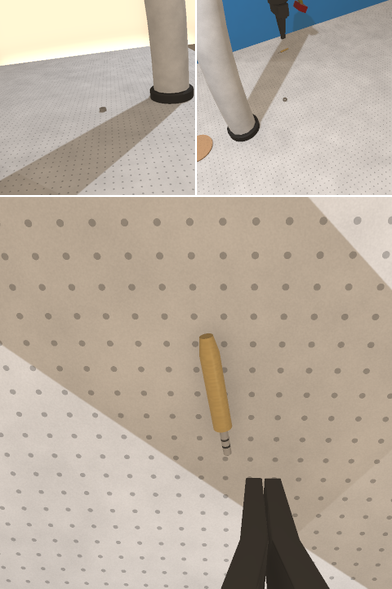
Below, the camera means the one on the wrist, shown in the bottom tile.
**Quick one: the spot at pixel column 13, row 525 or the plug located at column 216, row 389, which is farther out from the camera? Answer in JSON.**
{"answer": "spot at pixel column 13, row 525"}

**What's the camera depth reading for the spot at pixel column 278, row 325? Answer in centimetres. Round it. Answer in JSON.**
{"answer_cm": 16}

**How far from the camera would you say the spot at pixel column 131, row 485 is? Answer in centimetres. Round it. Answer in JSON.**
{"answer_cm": 21}

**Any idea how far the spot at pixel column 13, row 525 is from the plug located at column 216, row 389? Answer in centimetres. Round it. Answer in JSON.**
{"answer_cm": 13}

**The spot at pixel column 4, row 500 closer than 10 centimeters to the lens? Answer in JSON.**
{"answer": false}

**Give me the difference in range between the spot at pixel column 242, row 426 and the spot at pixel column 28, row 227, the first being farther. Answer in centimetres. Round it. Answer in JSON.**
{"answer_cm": 3}

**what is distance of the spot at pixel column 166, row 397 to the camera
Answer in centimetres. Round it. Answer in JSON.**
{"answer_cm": 18}

